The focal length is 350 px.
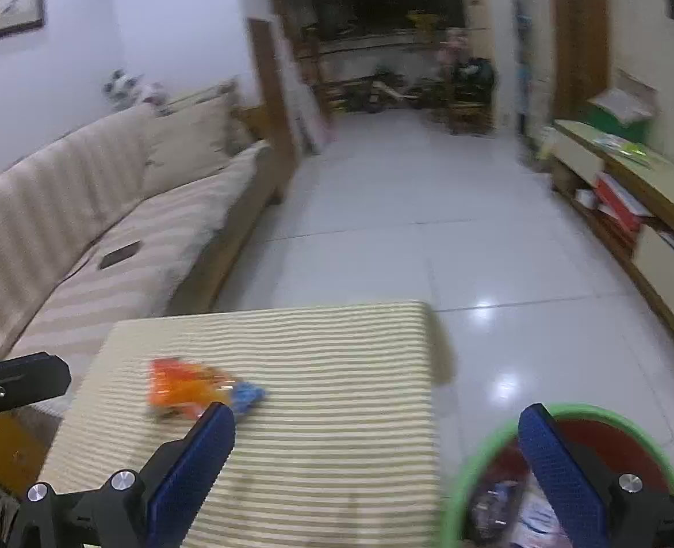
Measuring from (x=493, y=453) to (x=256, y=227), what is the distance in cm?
175.9

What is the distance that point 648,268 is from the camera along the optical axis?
0.86m

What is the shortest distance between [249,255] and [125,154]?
31.66 inches

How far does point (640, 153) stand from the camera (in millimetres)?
962

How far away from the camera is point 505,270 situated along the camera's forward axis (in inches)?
47.18

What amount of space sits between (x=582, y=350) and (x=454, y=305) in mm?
442

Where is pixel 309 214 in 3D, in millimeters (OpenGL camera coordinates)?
(-150, 312, -1858)

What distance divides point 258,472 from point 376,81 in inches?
177.57

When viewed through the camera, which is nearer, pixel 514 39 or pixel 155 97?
pixel 155 97

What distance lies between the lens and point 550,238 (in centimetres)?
131.8

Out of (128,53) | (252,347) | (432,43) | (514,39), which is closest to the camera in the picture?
(252,347)

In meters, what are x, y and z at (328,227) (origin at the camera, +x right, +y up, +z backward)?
(-0.042, 0.226, -1.703)

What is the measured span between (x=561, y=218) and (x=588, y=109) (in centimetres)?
87.1

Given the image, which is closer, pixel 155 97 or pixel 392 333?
pixel 392 333

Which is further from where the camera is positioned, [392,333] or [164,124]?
[164,124]

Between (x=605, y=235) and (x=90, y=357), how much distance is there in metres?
1.76

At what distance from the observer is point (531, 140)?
1.95m

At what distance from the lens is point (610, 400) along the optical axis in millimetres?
682

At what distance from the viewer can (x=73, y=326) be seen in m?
0.72

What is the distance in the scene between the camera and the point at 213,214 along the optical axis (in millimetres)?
1160

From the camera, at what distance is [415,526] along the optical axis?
0.790 feet

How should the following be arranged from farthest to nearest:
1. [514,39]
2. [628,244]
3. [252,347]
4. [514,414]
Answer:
1. [514,39]
2. [628,244]
3. [514,414]
4. [252,347]

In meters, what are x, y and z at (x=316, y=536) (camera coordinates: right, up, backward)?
(-0.025, -0.228, -0.249)
